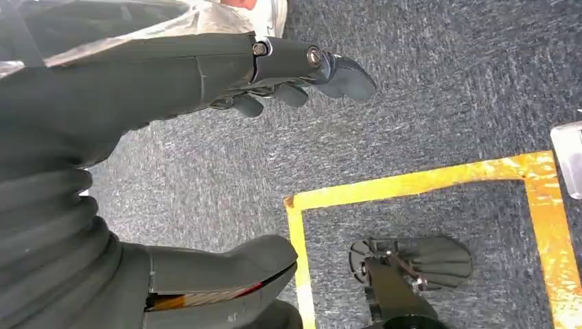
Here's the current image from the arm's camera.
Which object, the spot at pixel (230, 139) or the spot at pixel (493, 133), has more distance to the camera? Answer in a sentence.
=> Out of the spot at pixel (230, 139) and the spot at pixel (493, 133), the one further from the camera is the spot at pixel (230, 139).
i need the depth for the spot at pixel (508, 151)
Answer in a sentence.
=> The distance between the lens and the spot at pixel (508, 151) is 48.3 cm.
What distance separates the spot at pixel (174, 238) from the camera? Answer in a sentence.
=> Relative to the camera, the spot at pixel (174, 238) sits at a depth of 86.4 cm.
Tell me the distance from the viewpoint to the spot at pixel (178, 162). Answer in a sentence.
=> The spot at pixel (178, 162) is at a depth of 87.3 cm.
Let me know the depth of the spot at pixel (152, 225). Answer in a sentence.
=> From the viewpoint of this photo, the spot at pixel (152, 225) is 91.6 cm away.
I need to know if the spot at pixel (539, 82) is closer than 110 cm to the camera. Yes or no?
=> Yes
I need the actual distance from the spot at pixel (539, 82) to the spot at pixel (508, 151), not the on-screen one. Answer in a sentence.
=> distance from the spot at pixel (539, 82) to the spot at pixel (508, 151) is roughly 11.9 cm
